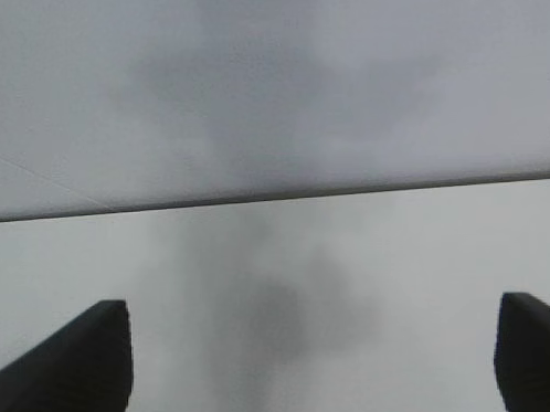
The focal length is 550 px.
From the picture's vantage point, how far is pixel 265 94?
0.443m

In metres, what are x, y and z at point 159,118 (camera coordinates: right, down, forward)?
(-0.097, -0.074, 0.471)

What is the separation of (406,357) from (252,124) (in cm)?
22.8

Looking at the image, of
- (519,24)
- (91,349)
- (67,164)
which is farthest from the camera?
(67,164)

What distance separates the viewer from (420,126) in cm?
47.6

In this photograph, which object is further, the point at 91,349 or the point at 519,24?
the point at 519,24

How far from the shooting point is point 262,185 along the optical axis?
22.05 inches

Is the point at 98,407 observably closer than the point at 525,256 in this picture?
Yes

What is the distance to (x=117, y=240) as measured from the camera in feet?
1.810

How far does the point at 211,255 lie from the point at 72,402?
0.422 m

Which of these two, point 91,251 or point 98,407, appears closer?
point 98,407

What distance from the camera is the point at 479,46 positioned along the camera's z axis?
0.397m

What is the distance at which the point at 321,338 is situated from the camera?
449 mm

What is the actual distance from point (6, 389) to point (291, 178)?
47.1 centimetres

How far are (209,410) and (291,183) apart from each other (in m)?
0.226

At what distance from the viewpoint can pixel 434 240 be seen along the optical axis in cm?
47.6

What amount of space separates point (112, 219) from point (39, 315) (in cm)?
10.9

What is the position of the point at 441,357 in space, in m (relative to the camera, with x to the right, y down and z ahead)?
(0.126, 0.114, 0.419)

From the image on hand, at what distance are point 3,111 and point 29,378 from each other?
43.1cm

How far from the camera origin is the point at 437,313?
0.439 metres

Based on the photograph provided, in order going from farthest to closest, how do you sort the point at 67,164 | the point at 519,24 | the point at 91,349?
the point at 67,164
the point at 519,24
the point at 91,349

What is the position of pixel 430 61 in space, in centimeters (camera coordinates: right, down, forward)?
(11.7, -10.9, 41.0)

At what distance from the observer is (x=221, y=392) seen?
1.463 ft
